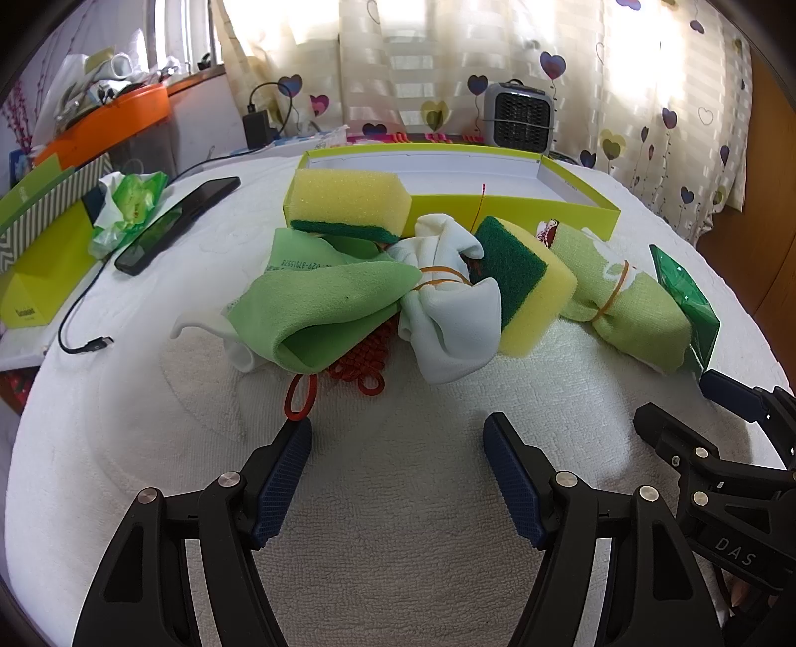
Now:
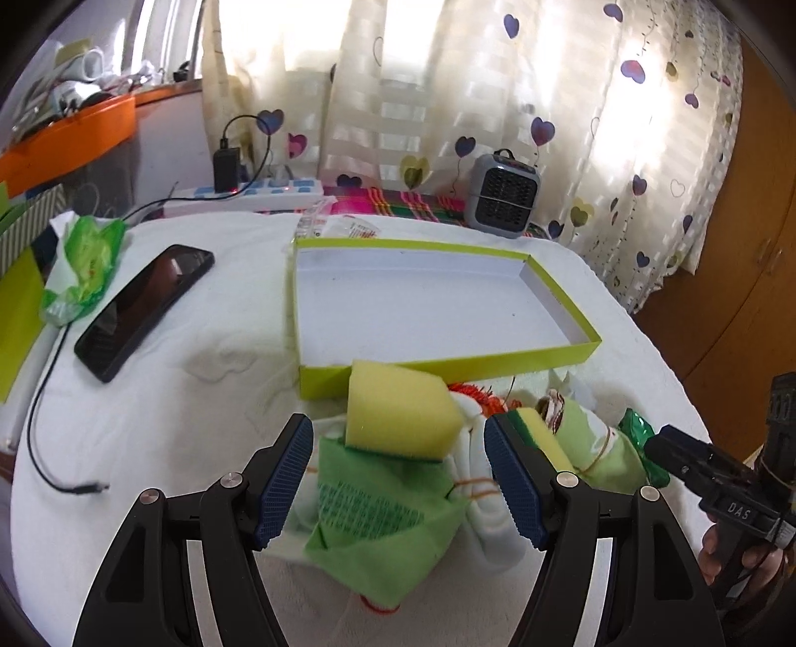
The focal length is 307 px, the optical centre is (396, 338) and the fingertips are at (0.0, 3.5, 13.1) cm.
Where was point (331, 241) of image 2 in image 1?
[339, 150]
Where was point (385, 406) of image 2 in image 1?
[328, 183]
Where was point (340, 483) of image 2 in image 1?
[283, 261]
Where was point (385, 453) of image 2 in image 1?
[327, 224]
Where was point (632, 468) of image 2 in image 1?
[669, 315]
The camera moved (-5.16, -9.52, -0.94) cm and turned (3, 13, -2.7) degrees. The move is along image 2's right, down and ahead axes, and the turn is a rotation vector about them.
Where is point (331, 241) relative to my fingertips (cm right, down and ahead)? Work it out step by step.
In image 1: (339, 150)
Lens distortion: too large to triangulate
Depth by eye ≈ 27.1 cm
Right of the camera ≈ -6.1 cm
Down from the camera ≈ -9.0 cm
From the fingertips = (right, down, depth) - fingertips = (-6.1, -9.0, 27.1) - (0.0, 3.5, 13.1) = (-6.1, -12.5, 14.0) cm
Between the fingers? no
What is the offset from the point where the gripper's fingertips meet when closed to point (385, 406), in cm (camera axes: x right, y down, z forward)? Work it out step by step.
In image 1: (328, 183)
Lens distortion: too large to triangulate
Depth by eye ≈ 12.4 cm
Right of the camera = (x - centre x) · depth / focal length = (385 - 396) · 12.4 / 307 = -0.4 cm
Down from the camera = (y - centre y) · depth / focal length = (406 - 338) · 12.4 / 307 = 2.7 cm
From the fingertips = (right, down, depth) - fingertips = (-0.4, 2.7, 12.4) - (0.0, 3.5, 13.1) = (-0.4, -0.8, -0.7) cm
Between the fingers? yes
